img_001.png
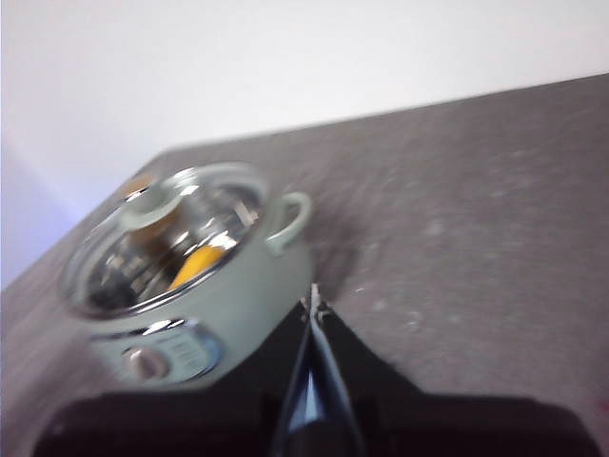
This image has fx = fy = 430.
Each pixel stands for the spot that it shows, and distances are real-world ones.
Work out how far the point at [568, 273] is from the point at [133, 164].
~109.6 centimetres
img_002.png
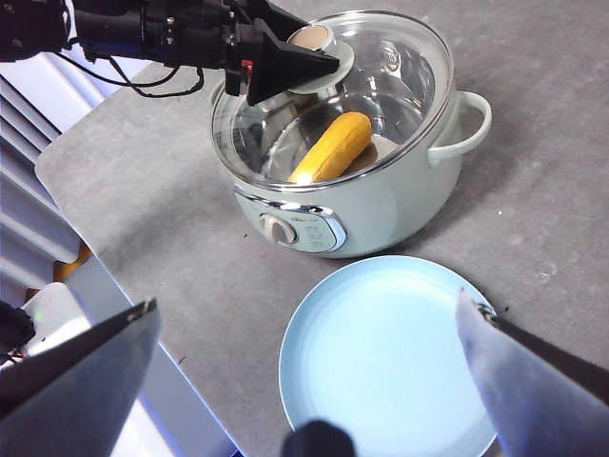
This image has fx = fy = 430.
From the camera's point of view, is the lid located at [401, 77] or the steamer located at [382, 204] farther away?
the lid
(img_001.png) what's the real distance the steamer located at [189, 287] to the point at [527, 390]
~28.1 centimetres
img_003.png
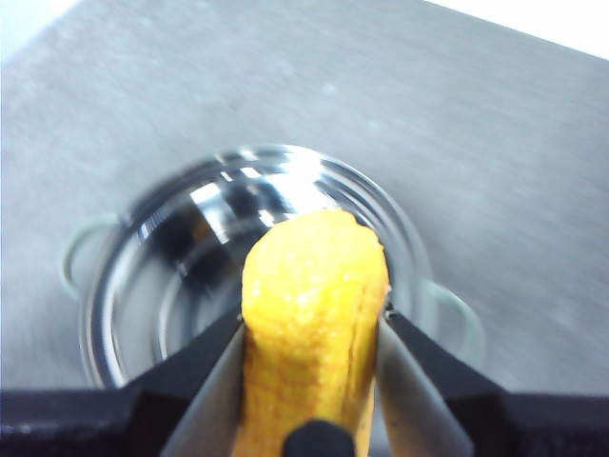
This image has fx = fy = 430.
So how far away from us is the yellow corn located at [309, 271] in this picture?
~11.2 centimetres
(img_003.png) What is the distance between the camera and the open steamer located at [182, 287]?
~37.3 centimetres
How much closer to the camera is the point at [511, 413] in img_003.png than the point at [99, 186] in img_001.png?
125.6 centimetres
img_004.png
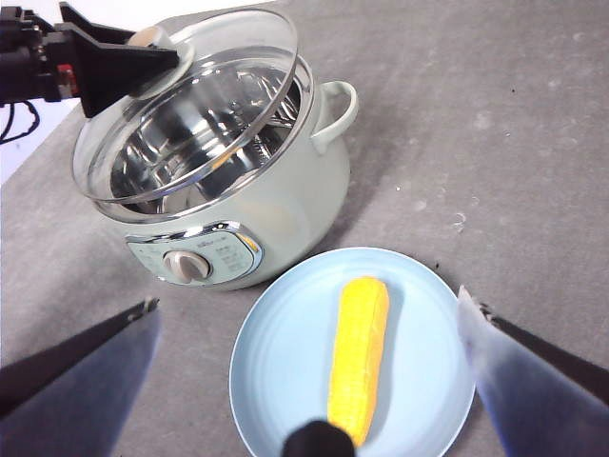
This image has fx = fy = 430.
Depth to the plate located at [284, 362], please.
~37.5 centimetres
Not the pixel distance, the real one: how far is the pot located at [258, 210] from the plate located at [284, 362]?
~13.5 centimetres
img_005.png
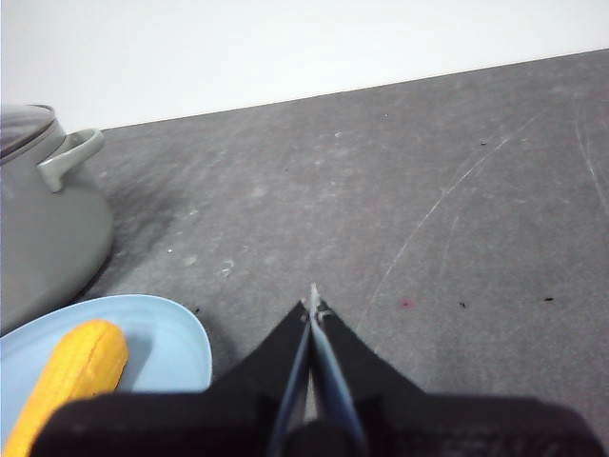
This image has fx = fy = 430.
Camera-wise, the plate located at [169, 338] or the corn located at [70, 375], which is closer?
the corn
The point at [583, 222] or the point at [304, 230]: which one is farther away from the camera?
the point at [304, 230]
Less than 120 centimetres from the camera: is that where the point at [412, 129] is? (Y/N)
Y
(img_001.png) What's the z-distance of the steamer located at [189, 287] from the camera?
~36.2 centimetres
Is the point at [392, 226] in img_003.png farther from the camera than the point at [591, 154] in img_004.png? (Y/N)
N
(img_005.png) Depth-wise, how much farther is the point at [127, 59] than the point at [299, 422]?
~64.8 centimetres
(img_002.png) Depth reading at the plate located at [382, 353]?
~39.5 centimetres
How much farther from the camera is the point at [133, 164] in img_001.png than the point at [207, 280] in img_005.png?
82.1 centimetres
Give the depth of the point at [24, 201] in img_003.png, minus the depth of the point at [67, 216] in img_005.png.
15.6 centimetres
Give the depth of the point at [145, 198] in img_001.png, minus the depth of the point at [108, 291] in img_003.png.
10.3 centimetres
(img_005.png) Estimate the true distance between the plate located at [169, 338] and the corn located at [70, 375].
~6.9 centimetres
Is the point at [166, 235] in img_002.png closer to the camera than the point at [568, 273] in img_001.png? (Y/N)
N
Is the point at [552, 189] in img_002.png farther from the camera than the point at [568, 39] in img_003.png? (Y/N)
N
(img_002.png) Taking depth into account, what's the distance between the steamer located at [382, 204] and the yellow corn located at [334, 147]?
~9.8 centimetres
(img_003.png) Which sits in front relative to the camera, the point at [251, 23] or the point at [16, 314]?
the point at [16, 314]
